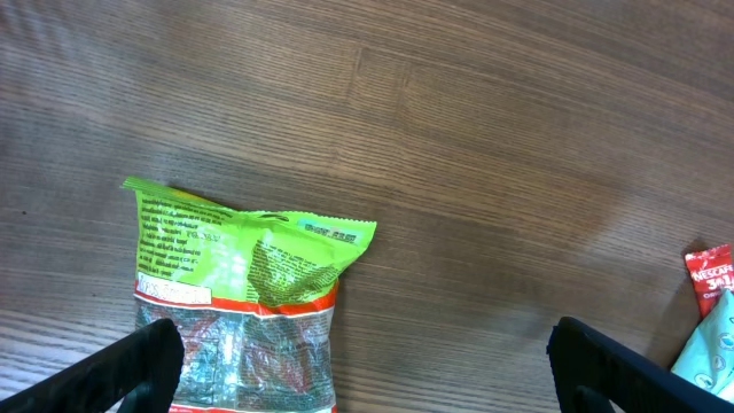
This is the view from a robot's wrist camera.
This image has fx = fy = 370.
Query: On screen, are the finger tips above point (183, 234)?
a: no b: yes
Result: a: no
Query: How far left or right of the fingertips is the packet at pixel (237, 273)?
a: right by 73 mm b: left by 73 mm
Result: b: left by 73 mm
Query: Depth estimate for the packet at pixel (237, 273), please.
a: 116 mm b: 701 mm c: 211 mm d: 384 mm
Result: c: 211 mm
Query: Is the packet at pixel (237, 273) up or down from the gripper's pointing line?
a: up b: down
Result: b: down
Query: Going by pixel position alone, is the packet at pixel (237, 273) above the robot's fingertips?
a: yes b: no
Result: a: yes
